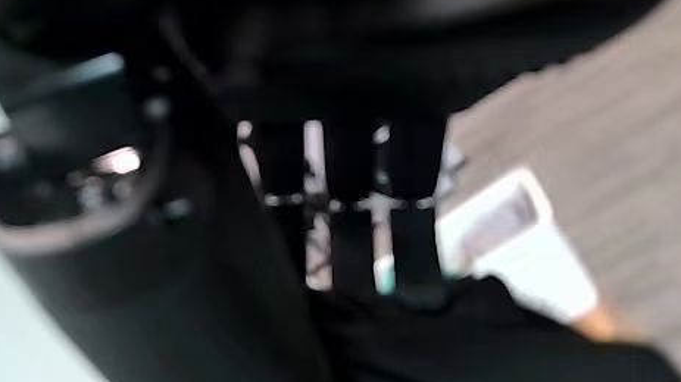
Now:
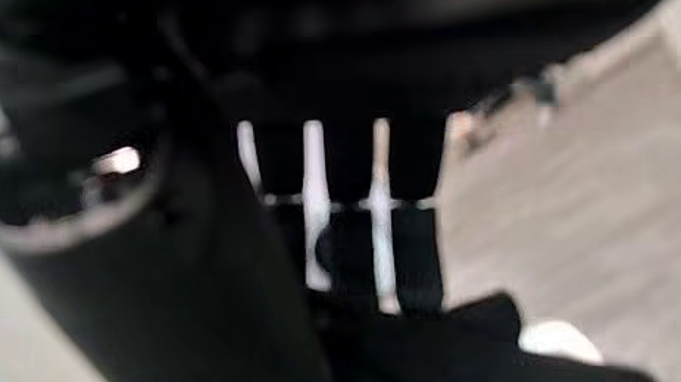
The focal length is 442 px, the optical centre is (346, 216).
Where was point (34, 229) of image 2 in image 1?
on the gripper
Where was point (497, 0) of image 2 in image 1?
on the gripper
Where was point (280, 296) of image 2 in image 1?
on the gripper
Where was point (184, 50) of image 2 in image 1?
on the gripper
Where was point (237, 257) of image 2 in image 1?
on the gripper
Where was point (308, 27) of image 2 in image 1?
on the gripper
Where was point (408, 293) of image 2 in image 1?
moved
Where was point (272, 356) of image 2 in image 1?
on the gripper
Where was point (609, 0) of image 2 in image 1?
on the gripper
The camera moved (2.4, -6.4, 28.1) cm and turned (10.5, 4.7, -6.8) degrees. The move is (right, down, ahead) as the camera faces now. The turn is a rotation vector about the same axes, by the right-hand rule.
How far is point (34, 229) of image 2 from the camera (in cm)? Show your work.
Match in image 1: it moves with the camera, so can't triangulate
Estimated depth ≈ 6.1 cm
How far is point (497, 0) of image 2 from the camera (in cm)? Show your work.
Match in image 1: it moves with the camera, so can't triangulate
Estimated depth ≈ 6.0 cm
